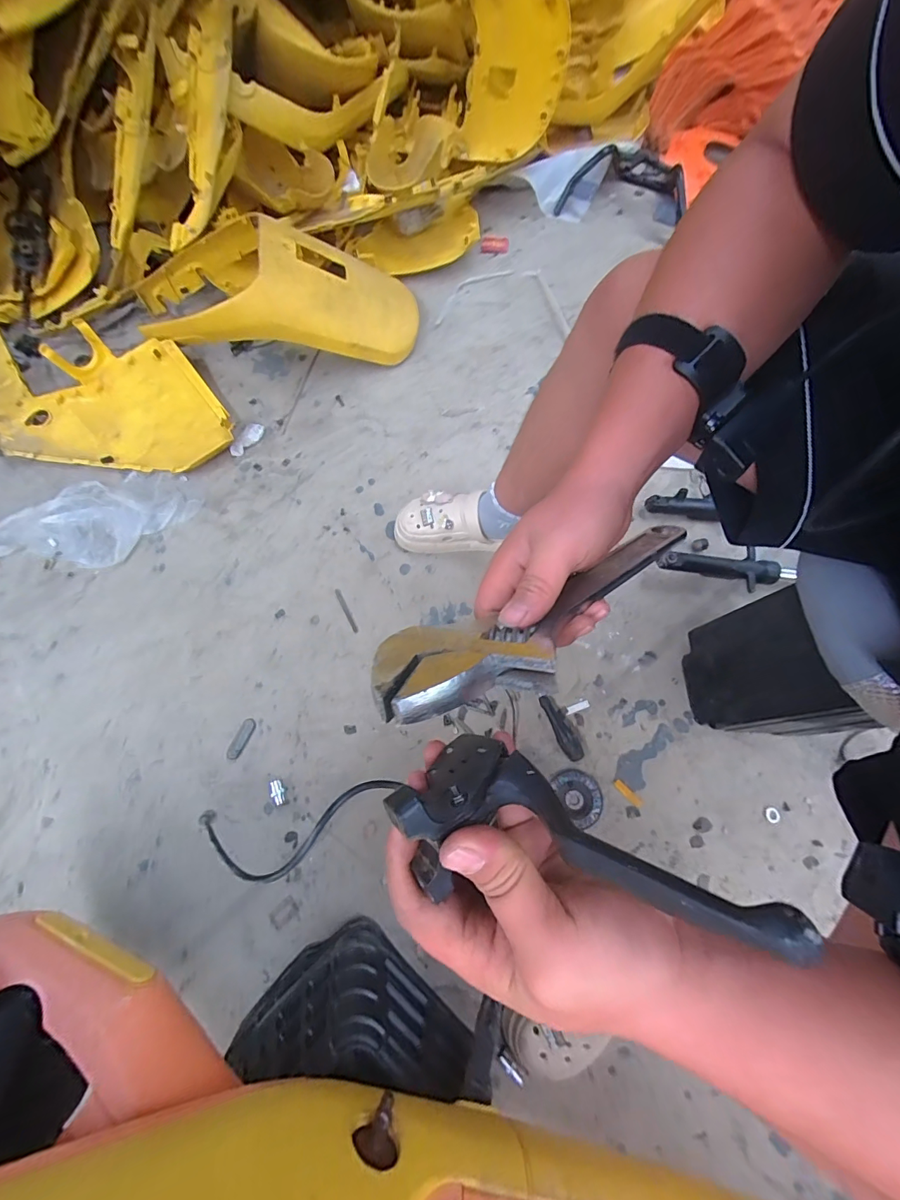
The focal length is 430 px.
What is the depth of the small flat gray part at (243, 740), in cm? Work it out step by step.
Edges: (252, 718), (229, 761)
Physical size ≈ 8.4 cm
Size in pixels = √((252 - 229)² + (761 - 718)²) = 49 px
Distance = focal length · physical size / size in pixels = 430 · 8.4 / 49 = 73.7 cm
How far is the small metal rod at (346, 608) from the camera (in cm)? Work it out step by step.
Edges: (335, 589), (357, 633)
Physical size ≈ 9.5 cm
Size in pixels = √((357 - 335)² + (633 - 589)²) = 49 px
Distance = focal length · physical size / size in pixels = 430 · 9.5 / 49 = 83.4 cm
